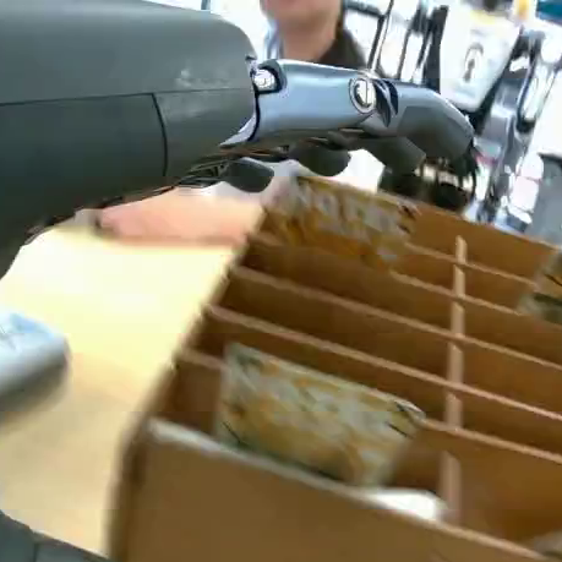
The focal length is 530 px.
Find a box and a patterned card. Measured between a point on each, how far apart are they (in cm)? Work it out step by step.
Box: pixel (299, 527), depth ≈ 15.6 cm
Patterned card: pixel (311, 415), depth ≈ 15.0 cm
Gap in the image plane ≈ 3.5 cm
Depth gap = 15.6 − 15.0 = 0.6 cm
Straight-line distance = √(gap in the image plane² + depth gap²) = √(3.5² + 0.6²) = 3.6 cm
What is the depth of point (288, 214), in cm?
22.6
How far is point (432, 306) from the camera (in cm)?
23.1
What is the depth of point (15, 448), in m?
0.222
